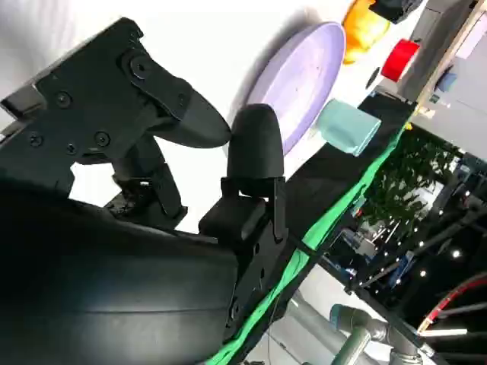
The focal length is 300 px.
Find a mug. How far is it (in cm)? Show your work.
Location: (347, 125)
Opposite edges: (335, 148), (355, 108)
Size in the image = √((355 - 335)² + (148 - 108)²) = 45 px
True size ≈ 8.3 cm
Depth = focal length × true size / size in the image = 300 × 8.3 / 45 = 55.3 cm
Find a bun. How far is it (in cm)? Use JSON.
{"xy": [361, 27], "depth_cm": 37.9}
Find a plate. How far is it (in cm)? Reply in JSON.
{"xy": [304, 76], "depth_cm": 37.7}
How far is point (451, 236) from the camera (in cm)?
434.3
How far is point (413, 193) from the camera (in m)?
4.011
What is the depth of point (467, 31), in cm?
155.9
